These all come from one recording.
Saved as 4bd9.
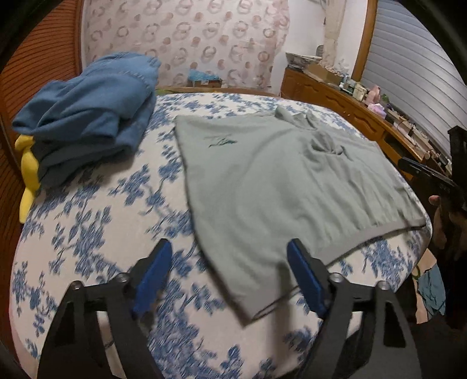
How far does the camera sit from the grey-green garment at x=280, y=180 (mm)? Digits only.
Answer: 192
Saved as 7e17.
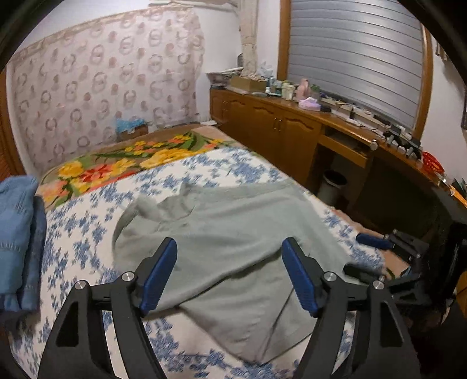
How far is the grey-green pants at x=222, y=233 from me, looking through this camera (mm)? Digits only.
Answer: 253
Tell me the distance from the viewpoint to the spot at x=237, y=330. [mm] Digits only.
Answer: 154
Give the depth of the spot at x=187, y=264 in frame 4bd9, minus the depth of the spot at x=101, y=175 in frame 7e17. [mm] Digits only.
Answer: -700
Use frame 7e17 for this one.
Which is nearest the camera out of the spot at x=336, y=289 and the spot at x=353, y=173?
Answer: spot at x=336, y=289
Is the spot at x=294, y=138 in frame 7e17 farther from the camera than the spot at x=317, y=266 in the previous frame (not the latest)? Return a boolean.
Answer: True
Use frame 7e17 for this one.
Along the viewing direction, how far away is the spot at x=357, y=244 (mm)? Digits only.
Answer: 247
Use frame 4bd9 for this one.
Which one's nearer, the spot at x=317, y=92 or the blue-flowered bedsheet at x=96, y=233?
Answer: blue-flowered bedsheet at x=96, y=233
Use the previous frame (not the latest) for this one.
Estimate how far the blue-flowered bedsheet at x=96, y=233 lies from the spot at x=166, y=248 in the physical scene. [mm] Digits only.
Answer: 79
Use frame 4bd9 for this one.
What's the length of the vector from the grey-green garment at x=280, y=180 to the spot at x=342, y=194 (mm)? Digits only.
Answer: 88
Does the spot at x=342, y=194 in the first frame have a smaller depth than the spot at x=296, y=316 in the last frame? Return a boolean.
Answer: False
